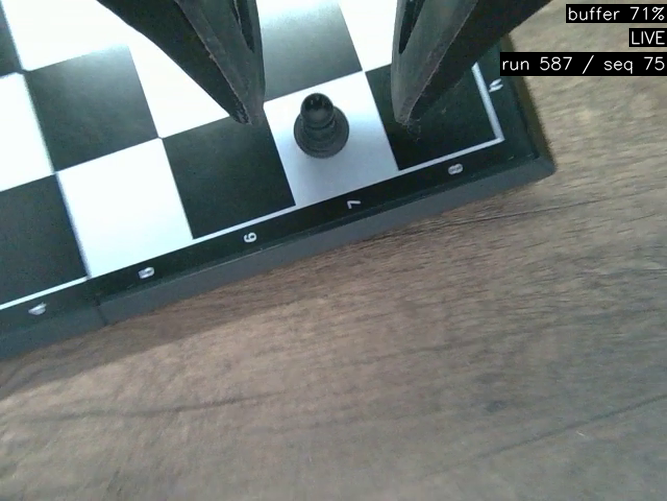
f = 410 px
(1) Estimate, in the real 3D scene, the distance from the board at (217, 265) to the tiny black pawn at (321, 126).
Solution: 4.9 cm
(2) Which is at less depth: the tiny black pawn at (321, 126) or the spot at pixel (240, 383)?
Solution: the tiny black pawn at (321, 126)
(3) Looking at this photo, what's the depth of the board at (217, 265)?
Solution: 11.8 cm
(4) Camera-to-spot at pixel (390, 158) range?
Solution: 12.0 cm
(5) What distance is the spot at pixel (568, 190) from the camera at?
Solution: 13.7 cm
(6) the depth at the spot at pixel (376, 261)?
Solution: 13.5 cm
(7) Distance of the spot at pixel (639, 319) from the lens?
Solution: 13.6 cm
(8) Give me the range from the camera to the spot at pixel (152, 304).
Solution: 11.9 cm
